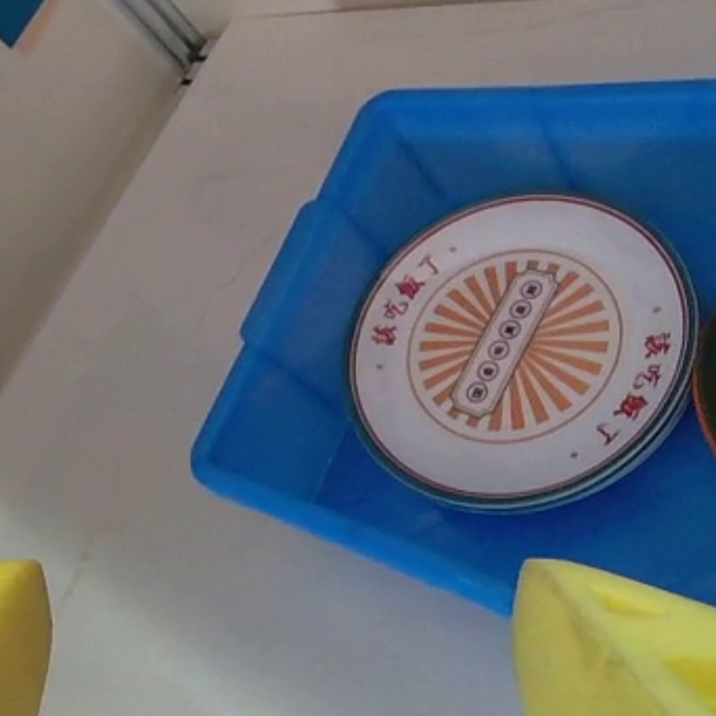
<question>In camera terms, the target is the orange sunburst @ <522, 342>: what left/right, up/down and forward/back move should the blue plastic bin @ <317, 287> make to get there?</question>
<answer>0.104 meters right; 0.029 meters down; 0.028 meters back</answer>
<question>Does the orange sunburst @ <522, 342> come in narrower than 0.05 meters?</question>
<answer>no</answer>
